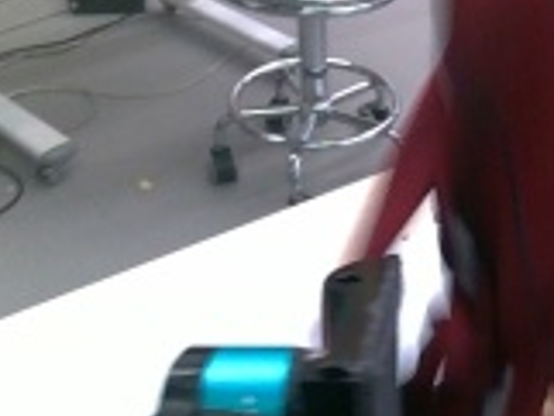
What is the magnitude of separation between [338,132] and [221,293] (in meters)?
1.219

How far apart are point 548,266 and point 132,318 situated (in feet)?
0.790

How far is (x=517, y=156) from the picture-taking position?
105 millimetres

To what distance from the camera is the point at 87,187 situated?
5.015 feet

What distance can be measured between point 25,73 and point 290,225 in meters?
1.636

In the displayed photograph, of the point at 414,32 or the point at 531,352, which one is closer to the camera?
the point at 531,352

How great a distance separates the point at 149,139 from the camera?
1644 mm

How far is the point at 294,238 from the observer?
36.7 centimetres

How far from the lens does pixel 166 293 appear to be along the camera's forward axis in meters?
0.338

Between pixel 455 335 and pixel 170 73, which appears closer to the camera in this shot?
pixel 455 335

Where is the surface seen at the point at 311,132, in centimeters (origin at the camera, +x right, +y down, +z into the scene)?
(7.2, -14.3, 147.0)

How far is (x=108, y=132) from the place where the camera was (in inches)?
65.89

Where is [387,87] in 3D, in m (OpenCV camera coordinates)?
(0.226, -0.242, 1.526)

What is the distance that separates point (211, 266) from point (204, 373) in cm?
26.8

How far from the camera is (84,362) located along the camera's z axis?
31.0cm

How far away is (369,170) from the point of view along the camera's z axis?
1463 millimetres

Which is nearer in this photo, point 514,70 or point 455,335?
point 514,70

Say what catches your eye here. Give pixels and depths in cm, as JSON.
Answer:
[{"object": "blurred necktie", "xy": [535, 132], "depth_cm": 10.2}]
